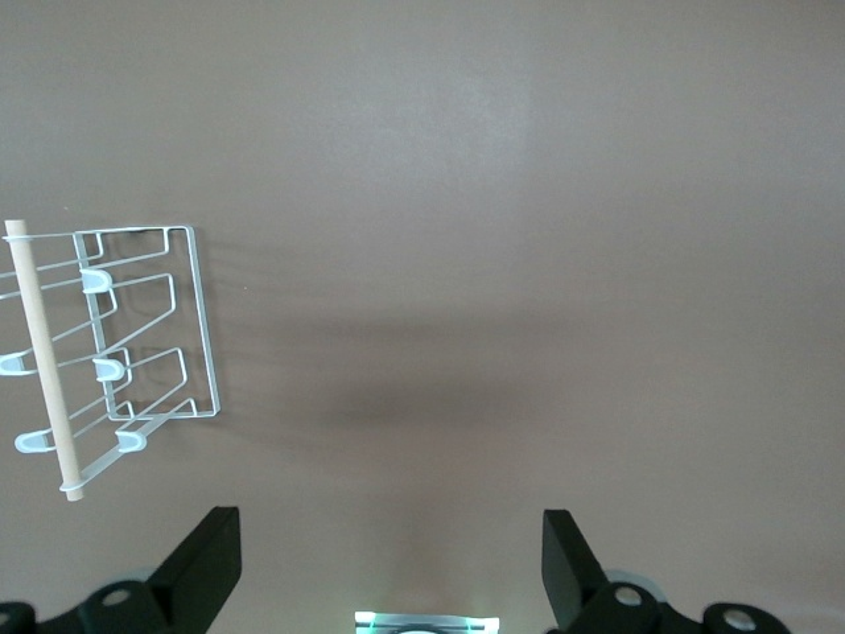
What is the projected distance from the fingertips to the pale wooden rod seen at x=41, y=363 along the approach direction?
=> About 26.4 centimeters.
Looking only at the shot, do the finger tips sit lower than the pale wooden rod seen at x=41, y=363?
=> Yes.
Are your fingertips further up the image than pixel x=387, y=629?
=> Yes.
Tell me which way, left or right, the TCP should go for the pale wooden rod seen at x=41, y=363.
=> Left.
